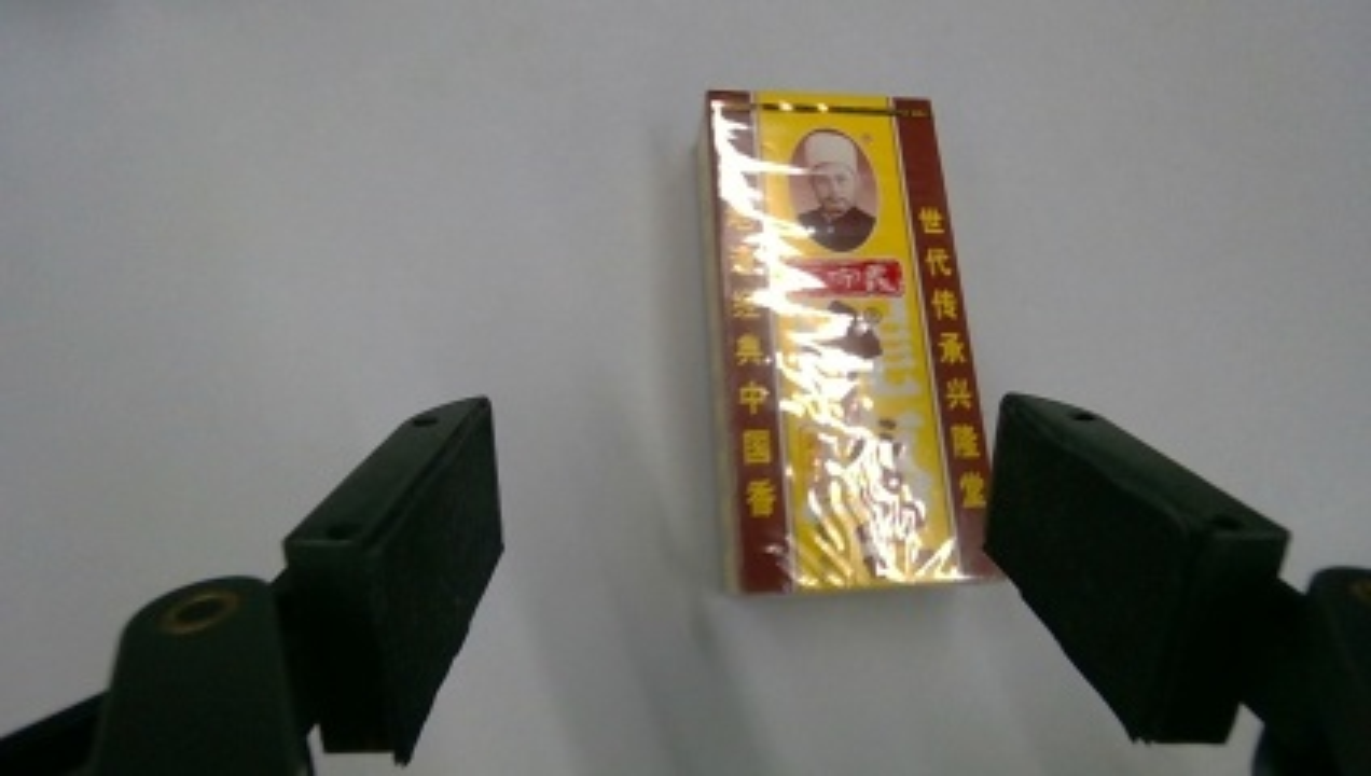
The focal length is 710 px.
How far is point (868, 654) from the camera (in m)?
0.167
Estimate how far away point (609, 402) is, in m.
0.177
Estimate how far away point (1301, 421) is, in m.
0.204
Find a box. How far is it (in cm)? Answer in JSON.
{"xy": [855, 457], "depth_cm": 15.9}
